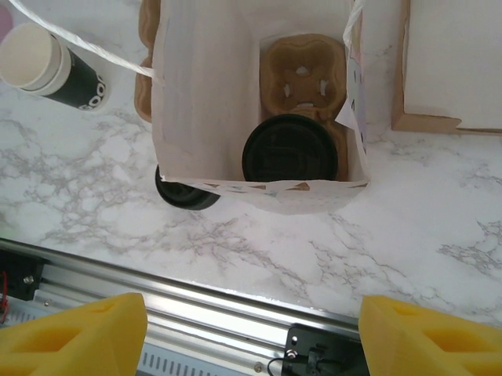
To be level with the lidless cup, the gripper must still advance 343 mm.
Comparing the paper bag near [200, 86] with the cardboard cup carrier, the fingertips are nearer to the paper bag.
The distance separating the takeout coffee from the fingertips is 197 mm.
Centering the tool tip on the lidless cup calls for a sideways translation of 261 mm to the left.
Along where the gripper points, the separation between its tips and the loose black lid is 294 mm.
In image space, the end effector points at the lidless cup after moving up.
